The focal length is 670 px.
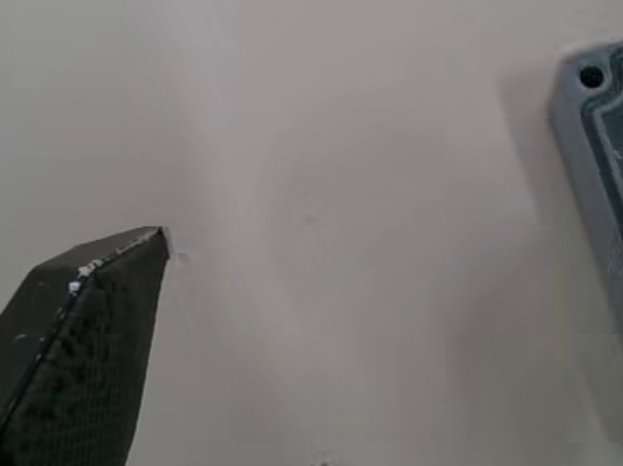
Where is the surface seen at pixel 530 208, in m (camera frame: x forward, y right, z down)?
(0.118, 0.040, -0.004)

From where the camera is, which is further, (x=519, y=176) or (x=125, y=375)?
(x=519, y=176)

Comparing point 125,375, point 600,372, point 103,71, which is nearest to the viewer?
point 125,375

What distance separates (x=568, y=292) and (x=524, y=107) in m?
0.035

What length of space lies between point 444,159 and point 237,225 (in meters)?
0.040

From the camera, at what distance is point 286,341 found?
0.118 m

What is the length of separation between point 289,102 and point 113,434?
0.074m

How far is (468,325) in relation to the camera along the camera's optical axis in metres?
0.115

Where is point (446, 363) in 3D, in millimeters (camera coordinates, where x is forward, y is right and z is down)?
(114, 23, 22)

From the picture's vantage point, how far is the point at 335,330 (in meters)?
0.118

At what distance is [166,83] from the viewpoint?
135 millimetres

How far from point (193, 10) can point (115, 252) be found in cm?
7.4

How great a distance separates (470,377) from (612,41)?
6.8 cm

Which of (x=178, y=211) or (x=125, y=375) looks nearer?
(x=125, y=375)

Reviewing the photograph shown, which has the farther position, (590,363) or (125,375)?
(590,363)

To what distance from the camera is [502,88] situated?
12.3 cm

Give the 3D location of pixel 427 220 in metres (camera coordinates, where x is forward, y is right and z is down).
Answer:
(0.120, 0.021, -0.002)

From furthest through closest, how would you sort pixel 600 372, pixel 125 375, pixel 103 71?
pixel 103 71 → pixel 600 372 → pixel 125 375

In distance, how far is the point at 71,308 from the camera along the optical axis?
7.0cm

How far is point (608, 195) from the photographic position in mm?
107

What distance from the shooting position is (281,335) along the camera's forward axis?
0.388 feet

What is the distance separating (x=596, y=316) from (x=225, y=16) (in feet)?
0.304

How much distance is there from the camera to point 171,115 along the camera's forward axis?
5.24 inches
